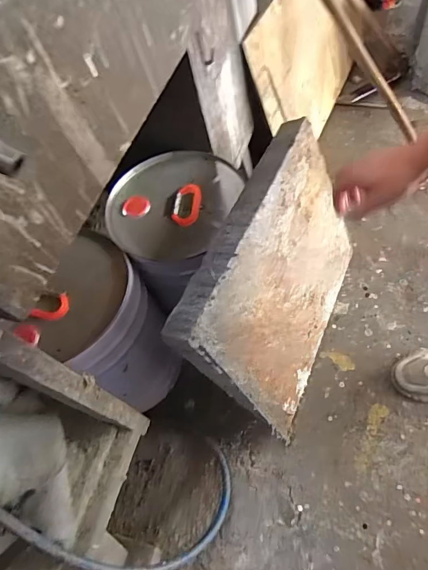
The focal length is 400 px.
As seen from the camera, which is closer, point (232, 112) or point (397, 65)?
point (232, 112)

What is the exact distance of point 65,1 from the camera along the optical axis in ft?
1.157

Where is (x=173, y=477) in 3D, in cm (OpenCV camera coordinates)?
(-6.8, 38.6, 83.4)

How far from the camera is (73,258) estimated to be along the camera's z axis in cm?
70.7

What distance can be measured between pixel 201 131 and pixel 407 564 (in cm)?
89.4

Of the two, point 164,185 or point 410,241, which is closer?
point 164,185

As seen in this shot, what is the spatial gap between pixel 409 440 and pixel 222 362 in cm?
47.6

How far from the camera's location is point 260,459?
80.9cm

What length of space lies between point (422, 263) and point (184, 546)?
2.684 ft

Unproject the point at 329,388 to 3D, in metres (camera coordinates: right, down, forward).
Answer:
(0.264, 0.226, 0.855)

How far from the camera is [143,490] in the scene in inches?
33.11

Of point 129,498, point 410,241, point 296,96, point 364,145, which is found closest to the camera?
point 129,498

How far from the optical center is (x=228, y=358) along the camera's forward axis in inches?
24.25

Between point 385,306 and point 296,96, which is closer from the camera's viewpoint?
point 385,306

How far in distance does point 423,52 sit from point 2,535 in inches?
59.02

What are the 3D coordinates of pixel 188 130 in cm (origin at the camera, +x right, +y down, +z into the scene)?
(-3.8, -30.3, 79.0)

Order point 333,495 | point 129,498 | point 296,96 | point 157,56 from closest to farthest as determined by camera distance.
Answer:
point 157,56, point 333,495, point 129,498, point 296,96

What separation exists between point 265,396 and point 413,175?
0.448 meters

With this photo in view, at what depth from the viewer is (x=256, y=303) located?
2.181ft

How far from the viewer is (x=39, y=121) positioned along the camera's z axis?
348mm

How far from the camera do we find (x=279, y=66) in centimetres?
93.7

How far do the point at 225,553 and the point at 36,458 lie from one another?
0.382 metres

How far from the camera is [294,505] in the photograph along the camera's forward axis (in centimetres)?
75.6
